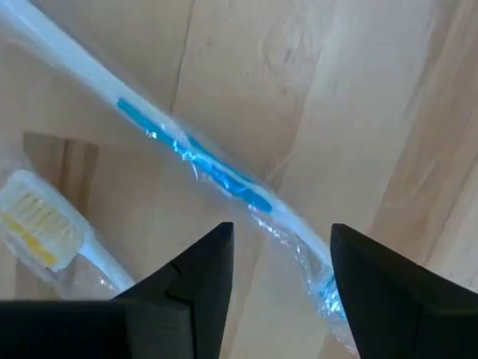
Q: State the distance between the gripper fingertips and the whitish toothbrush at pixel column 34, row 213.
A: 7.8 cm
